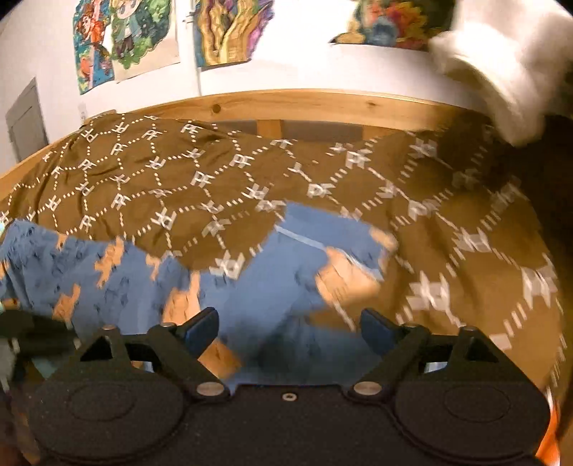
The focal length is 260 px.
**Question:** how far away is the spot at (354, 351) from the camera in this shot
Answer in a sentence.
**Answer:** The camera sees the spot at (354, 351) at a depth of 198 mm.

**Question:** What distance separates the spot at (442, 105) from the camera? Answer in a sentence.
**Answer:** Measured from the camera, the spot at (442, 105) is 322 mm away.

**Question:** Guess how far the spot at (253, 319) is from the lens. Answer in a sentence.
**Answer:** Looking through the camera, the spot at (253, 319) is about 232 mm away.

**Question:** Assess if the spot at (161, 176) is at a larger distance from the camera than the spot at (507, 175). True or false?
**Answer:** true

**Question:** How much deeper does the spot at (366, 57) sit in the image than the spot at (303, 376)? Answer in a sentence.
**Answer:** The camera's distance to the spot at (366, 57) is greater than its distance to the spot at (303, 376) by 170 mm.

